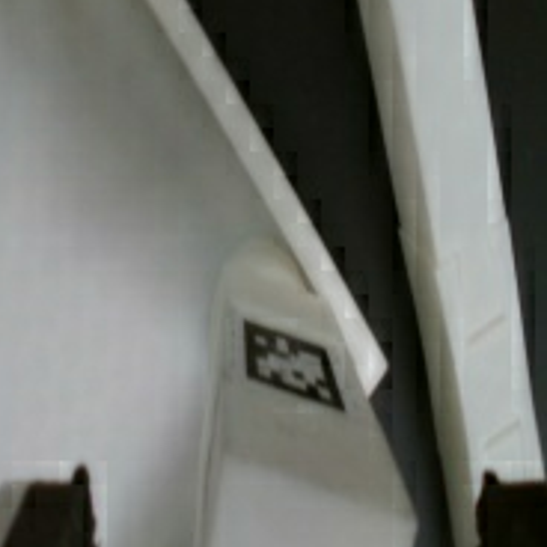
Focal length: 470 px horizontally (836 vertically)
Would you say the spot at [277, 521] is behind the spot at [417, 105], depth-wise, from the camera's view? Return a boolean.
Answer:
false
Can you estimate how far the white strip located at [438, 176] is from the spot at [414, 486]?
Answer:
~7.7 centimetres
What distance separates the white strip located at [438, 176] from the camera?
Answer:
~12.9 centimetres
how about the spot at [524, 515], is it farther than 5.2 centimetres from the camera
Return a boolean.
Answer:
true
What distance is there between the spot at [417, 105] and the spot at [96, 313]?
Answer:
~10.6 centimetres
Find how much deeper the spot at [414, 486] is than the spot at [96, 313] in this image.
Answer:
~2.3 centimetres
